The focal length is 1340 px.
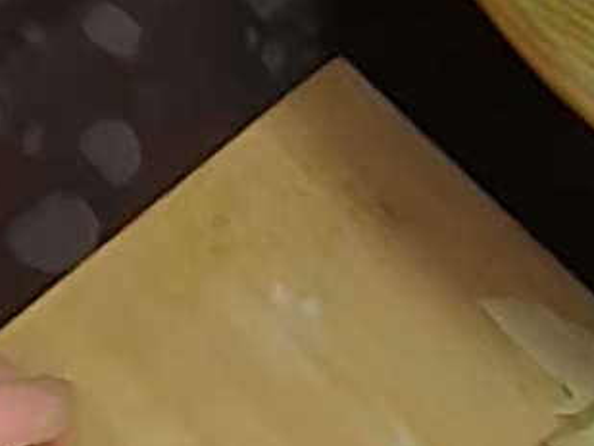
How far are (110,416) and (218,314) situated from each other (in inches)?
2.10

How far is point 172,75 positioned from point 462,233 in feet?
0.45

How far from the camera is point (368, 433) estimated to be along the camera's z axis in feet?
1.58

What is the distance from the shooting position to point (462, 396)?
0.49 m

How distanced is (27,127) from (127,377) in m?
0.12

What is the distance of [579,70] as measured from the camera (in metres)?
0.42

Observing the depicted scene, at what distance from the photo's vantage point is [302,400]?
48.4cm

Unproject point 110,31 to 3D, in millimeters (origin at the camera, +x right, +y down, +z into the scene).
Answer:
(-79, -81, 562)

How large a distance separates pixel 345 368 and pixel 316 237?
5.1cm

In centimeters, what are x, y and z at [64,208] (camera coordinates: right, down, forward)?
(-9.2, -0.6, 52.7)

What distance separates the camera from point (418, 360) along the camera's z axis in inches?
19.31

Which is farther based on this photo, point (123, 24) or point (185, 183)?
point (123, 24)

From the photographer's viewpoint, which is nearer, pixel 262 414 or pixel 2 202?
pixel 262 414

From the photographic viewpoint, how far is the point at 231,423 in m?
0.48

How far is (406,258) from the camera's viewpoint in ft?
1.66

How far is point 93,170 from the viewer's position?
0.53 metres

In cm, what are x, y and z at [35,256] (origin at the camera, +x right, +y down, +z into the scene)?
(-10.1, 1.3, 51.4)

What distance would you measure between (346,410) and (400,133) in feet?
0.37

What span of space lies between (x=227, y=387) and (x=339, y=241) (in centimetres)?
7.0

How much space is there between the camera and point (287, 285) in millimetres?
498
